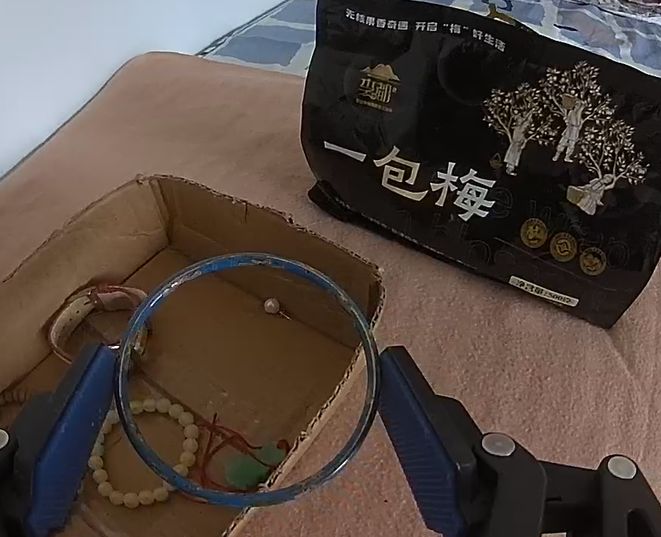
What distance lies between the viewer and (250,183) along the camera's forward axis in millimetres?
350

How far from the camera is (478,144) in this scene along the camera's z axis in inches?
9.77

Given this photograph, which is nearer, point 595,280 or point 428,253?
point 595,280

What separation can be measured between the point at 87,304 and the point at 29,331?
4.0 cm

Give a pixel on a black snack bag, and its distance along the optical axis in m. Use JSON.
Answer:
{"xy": [501, 162], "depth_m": 0.246}

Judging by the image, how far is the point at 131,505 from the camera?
18.8 cm

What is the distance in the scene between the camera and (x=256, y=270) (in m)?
0.264

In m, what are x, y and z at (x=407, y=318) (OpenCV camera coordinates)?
(0.046, 0.029, 0.272)

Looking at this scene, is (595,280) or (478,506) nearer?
(478,506)

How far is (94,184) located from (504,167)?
316mm

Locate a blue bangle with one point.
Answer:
(357, 442)

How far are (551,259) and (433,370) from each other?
93 millimetres

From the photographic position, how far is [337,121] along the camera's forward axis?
27.8 centimetres

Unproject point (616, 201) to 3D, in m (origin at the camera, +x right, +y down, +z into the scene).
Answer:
(0.158, -0.031, 0.217)

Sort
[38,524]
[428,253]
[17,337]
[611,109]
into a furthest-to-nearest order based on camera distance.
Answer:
1. [428,253]
2. [17,337]
3. [611,109]
4. [38,524]

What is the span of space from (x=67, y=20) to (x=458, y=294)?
1.457ft

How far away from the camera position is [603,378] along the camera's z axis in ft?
0.785

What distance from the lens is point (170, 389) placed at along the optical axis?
233 mm

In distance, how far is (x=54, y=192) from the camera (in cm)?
34.4
